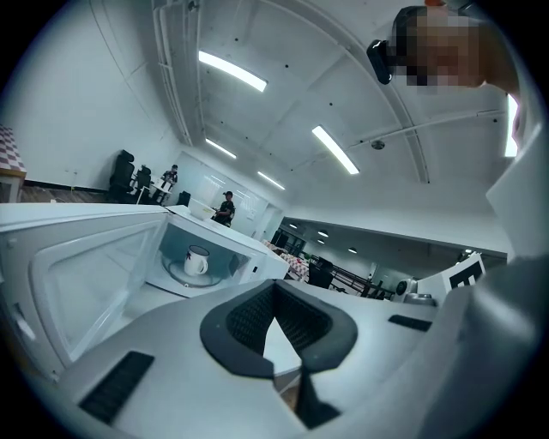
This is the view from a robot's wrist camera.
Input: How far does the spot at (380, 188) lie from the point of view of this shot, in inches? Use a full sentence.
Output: The camera is separated from the spot at (380, 188) by 103.1 in.
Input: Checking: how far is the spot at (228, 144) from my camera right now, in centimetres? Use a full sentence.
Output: The distance between the lens and the spot at (228, 144) is 471.1 cm.
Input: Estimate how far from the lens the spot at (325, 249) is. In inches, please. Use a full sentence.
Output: Seen from the camera, the spot at (325, 249) lies at a depth of 203.4 in.
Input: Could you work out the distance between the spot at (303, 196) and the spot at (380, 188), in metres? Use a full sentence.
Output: The direct distance between the spot at (303, 196) and the spot at (380, 188) works out to 2.967 m.
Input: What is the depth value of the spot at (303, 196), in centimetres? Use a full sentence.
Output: The spot at (303, 196) lies at roughly 523.1 cm from the camera.
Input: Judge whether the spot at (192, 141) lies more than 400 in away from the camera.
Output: no
